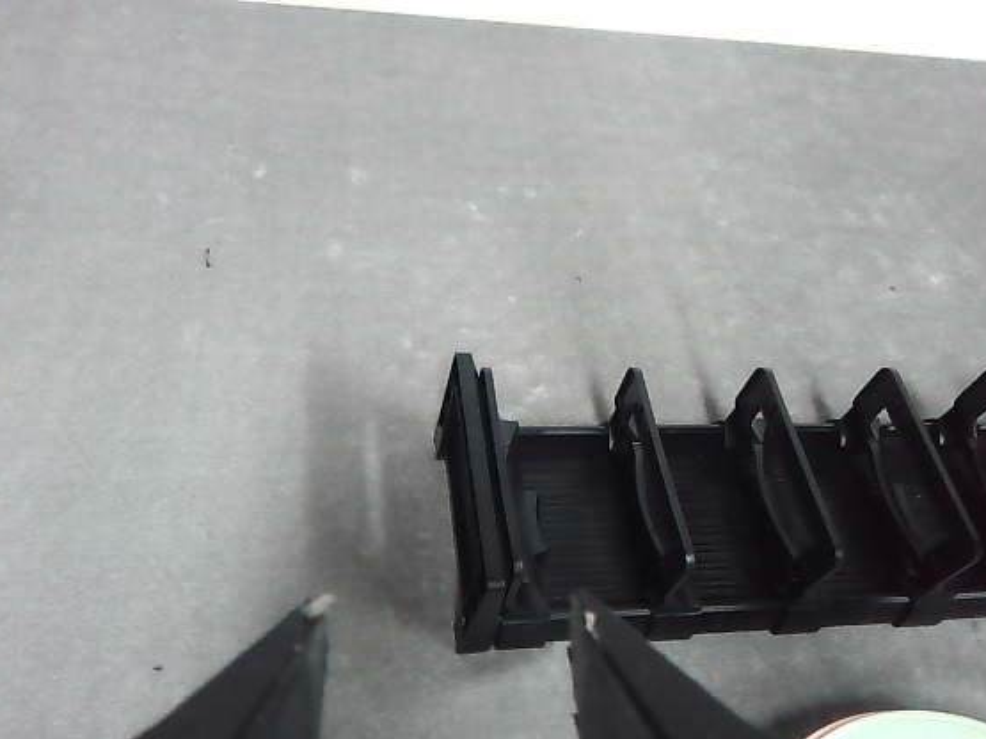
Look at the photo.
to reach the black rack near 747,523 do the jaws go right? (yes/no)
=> yes
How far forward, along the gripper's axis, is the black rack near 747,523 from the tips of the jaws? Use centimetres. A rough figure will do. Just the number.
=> 28
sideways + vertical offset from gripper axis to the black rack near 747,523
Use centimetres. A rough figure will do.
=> 15 to the right, then 13 down
